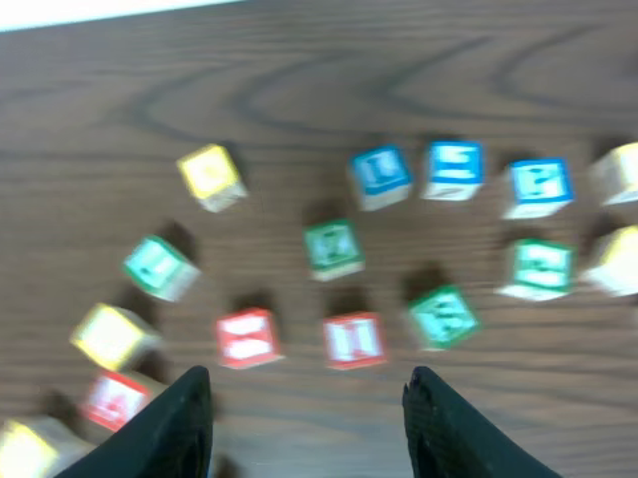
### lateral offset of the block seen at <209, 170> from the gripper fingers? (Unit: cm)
6.4 cm left, roughly.

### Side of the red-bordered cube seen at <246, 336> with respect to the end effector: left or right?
Left, judging by the image.

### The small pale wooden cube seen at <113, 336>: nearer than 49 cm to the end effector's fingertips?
yes

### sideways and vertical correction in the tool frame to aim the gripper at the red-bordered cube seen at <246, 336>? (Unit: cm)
The in-plane displacement from the gripper axis to the red-bordered cube seen at <246, 336> amounts to 3.5 cm left and 9.6 cm down.

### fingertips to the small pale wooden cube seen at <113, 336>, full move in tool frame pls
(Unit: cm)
It's 11.8 cm left, 10.0 cm down and 14.3 cm forward.

